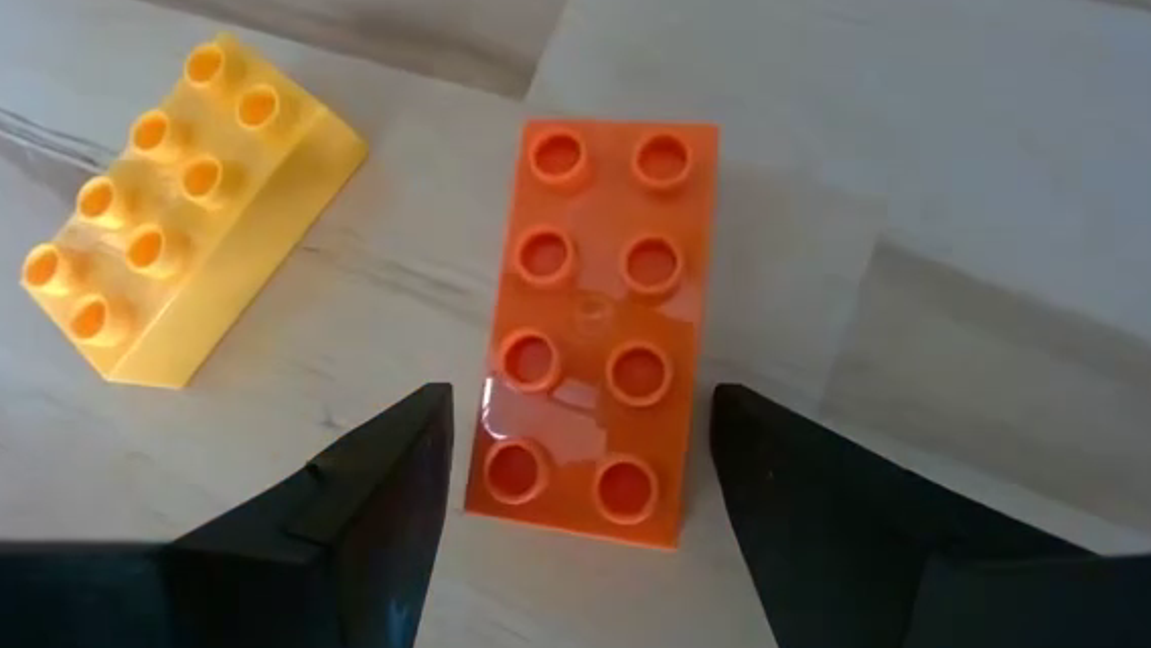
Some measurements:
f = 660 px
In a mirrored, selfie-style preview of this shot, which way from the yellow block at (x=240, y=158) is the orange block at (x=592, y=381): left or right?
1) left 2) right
1) left
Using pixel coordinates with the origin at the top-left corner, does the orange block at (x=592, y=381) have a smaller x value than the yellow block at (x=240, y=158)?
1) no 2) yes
1) no
